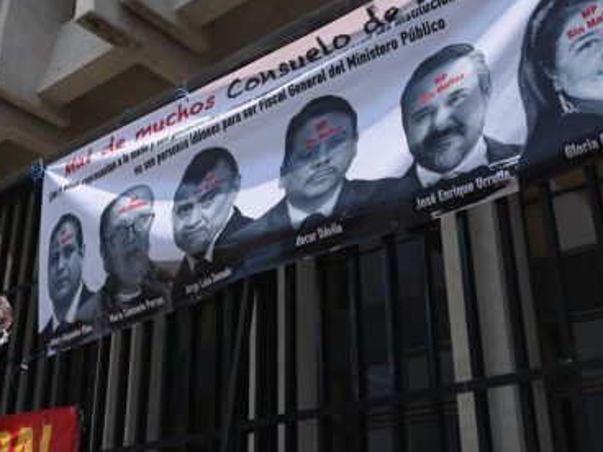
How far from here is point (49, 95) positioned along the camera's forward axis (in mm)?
10857

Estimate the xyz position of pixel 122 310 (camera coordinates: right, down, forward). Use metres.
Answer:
(-1.11, 0.52, 5.21)

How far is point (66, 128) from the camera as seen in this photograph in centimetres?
1143

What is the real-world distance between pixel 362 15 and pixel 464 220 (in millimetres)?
1380

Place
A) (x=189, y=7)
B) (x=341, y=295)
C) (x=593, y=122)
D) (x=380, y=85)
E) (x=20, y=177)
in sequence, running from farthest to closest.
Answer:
(x=341, y=295), (x=189, y=7), (x=20, y=177), (x=380, y=85), (x=593, y=122)

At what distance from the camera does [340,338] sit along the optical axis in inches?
405

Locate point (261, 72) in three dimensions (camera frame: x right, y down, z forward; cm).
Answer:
(-24, -90, 503)

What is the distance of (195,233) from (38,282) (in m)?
1.57

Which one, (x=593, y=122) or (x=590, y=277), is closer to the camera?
(x=593, y=122)

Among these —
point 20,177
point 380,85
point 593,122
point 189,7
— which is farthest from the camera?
point 189,7

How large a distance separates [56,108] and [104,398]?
22.0 feet

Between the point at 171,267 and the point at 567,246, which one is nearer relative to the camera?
the point at 171,267

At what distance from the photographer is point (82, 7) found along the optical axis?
8829 millimetres

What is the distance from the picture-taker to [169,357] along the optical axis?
198 inches

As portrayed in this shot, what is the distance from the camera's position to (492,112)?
3.90m

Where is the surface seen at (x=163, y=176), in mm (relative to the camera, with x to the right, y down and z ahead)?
(-862, -312, 5269)

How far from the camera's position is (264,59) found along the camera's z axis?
200 inches

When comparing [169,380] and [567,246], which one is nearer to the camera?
[169,380]

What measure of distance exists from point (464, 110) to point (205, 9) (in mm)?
6181

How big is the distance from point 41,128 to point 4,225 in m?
4.77

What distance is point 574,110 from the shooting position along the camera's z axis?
3649 mm

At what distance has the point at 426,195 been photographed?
398 centimetres

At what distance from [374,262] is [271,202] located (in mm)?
6558
